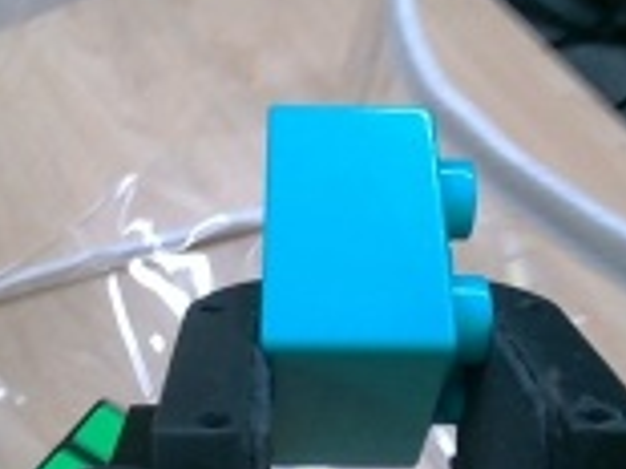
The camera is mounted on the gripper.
farther item, pixel (111, 38) vs pixel (151, 268) - pixel (111, 38)
pixel (42, 410) depth from viewpoint - 31.0 centimeters
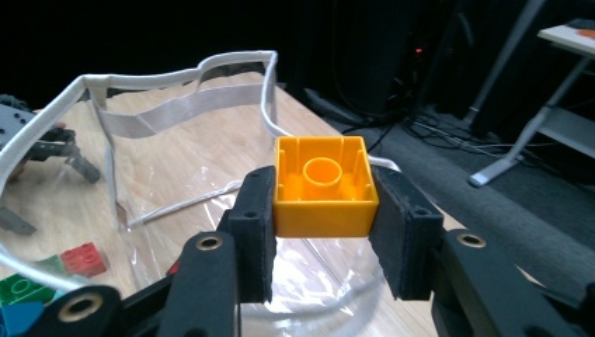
farther item, pixel (555, 34) vs pixel (143, 232) - pixel (555, 34)
pixel (260, 294) depth from viewpoint - 7.7 centimeters
